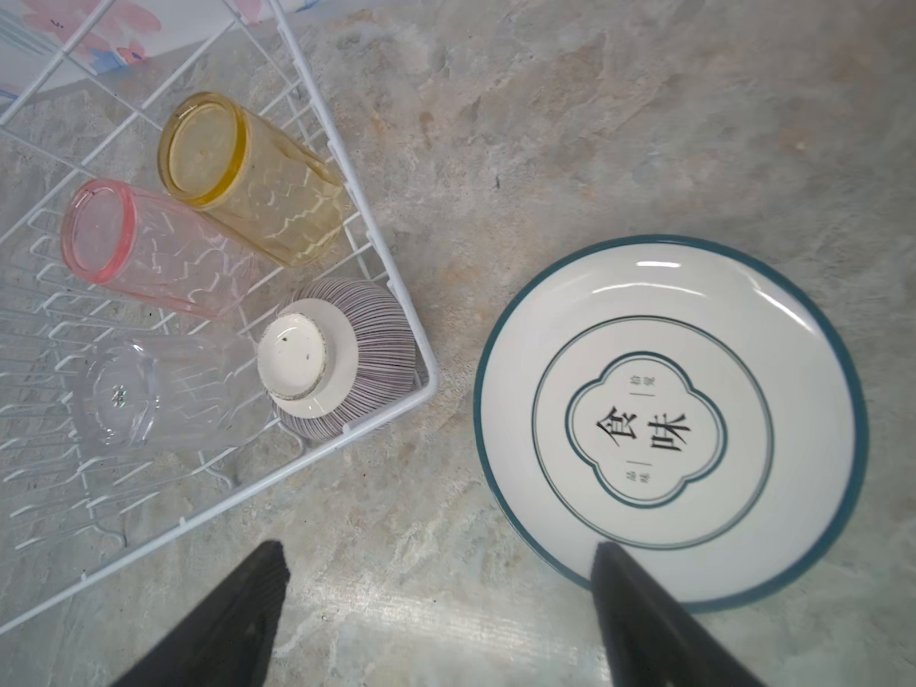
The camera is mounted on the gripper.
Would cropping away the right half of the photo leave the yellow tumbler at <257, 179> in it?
yes
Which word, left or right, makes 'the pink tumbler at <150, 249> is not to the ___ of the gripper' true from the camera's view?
right
